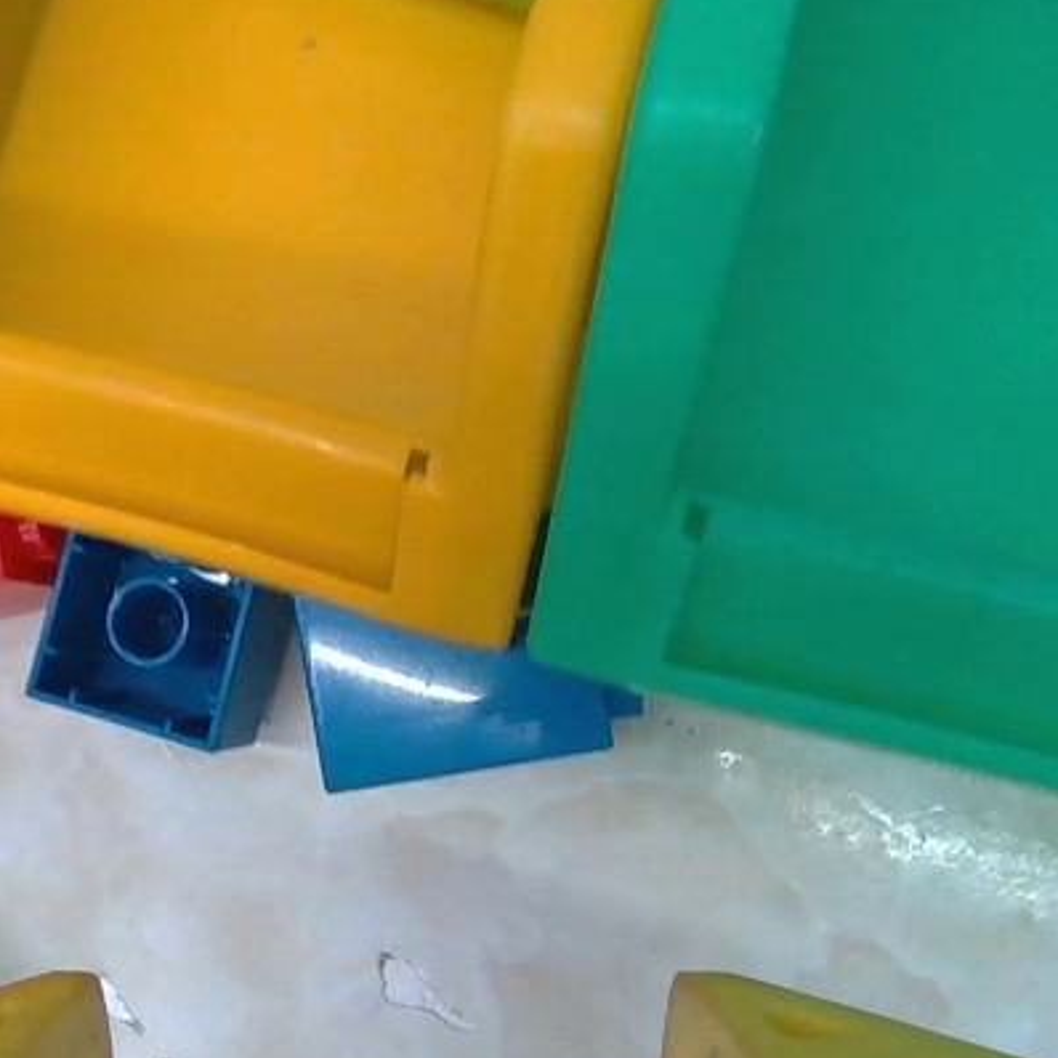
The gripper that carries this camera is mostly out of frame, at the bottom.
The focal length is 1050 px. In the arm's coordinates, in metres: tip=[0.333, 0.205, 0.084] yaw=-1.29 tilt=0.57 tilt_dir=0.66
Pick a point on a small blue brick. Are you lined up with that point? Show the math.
Small blue brick: at (147, 639)
Spot straight below the gripper: (492, 889)
Offset right in the picture ~ -0.051 m
Offset up in the picture ~ 0.040 m
Picture right, in the arm's axes = (cos(yaw), sin(yaw)) = (cos(-1.29), sin(-1.29)) = (0.277, -0.961)
Picture up, in the arm's axes = (-sin(yaw), cos(yaw)) = (0.961, 0.277)
Move = offset right * picture right + offset up * picture up = -0.051 * (0.277, -0.961) + 0.040 * (0.961, 0.277) = (0.024, 0.060) m
Target = tip + move = (0.333, 0.205) + (0.024, 0.060) = (0.357, 0.265) m
Distance to move = sqrt(0.024**2 + 0.060**2) = 0.065 m
Lined up (within 0.02 m)? 0.065 >= 0.02, so no
